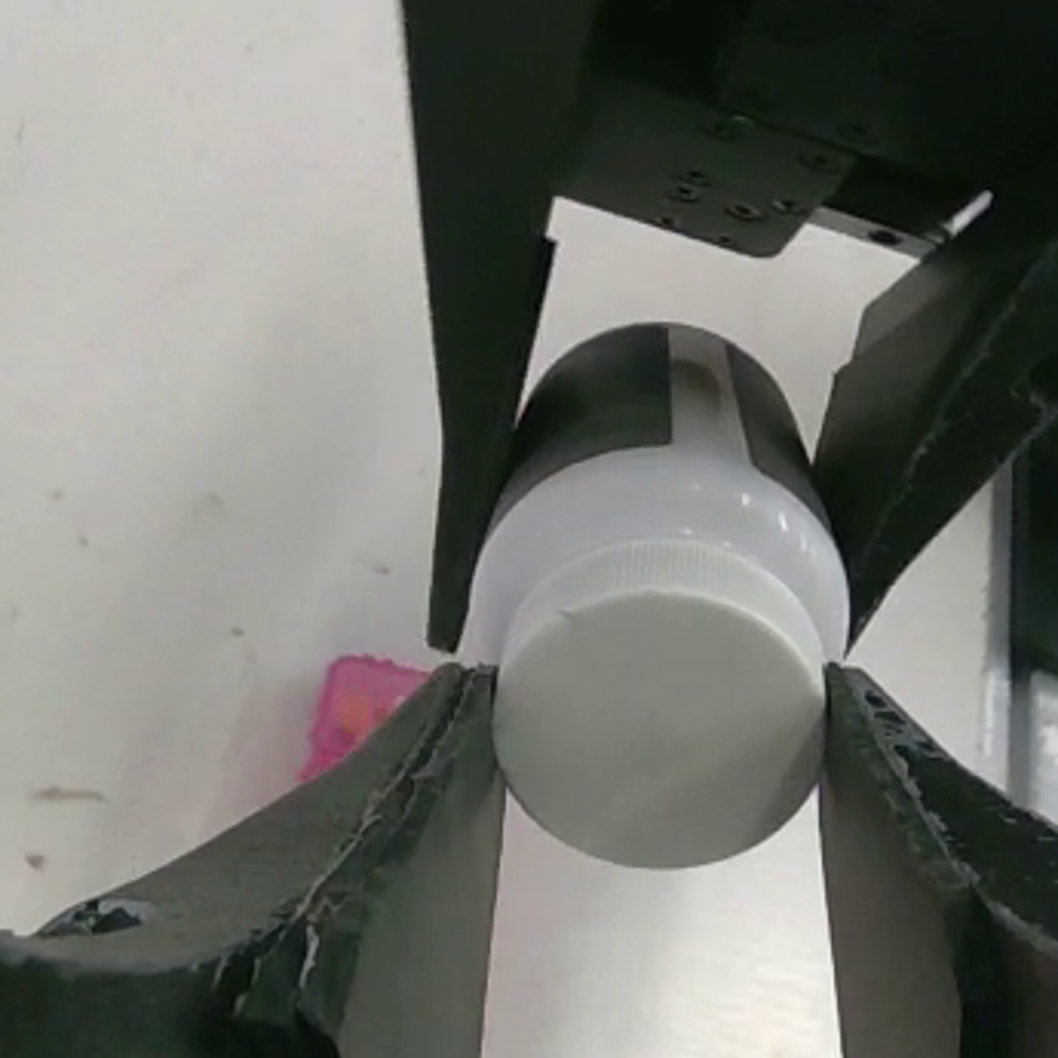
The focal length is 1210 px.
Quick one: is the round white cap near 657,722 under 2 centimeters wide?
No.

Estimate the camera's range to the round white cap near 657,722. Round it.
Approximately 14 centimeters.

